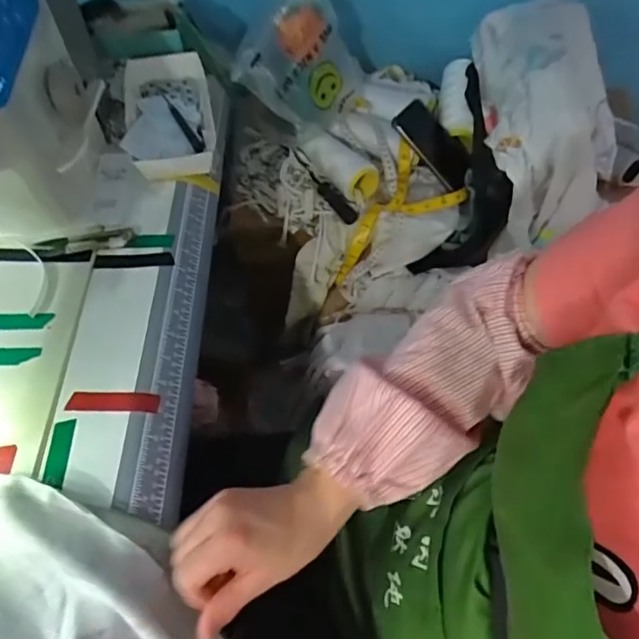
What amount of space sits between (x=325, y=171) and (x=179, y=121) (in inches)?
11.13

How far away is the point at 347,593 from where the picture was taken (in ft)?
1.642

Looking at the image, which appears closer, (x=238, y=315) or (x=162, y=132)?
(x=162, y=132)

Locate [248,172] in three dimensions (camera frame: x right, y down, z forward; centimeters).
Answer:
(-11.5, -23.9, 85.2)

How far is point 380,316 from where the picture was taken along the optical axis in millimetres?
820

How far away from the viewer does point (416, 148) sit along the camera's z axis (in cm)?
82.7

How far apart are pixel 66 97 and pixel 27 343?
240 millimetres

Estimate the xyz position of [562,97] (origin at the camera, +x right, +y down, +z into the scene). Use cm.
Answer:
(34.4, -31.4, 74.1)

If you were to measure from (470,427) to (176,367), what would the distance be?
262 millimetres

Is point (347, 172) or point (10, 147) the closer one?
point (10, 147)

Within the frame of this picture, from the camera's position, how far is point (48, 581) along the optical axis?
0.372 m

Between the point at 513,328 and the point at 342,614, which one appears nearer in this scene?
the point at 513,328

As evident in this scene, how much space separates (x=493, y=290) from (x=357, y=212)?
0.445 meters

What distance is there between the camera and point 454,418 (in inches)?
15.67

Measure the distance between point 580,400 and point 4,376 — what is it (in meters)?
0.456

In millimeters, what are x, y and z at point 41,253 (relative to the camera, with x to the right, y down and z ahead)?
(-286, -68, 539)

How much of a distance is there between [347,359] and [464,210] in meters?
0.295

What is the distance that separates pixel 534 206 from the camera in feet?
2.513

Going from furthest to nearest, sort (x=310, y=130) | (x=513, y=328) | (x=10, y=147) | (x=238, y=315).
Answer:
1. (x=238, y=315)
2. (x=310, y=130)
3. (x=10, y=147)
4. (x=513, y=328)

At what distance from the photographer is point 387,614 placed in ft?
1.412

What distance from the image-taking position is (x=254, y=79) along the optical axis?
0.713 m

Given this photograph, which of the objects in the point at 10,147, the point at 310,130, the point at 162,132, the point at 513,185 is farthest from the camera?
the point at 310,130

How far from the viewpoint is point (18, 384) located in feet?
1.503
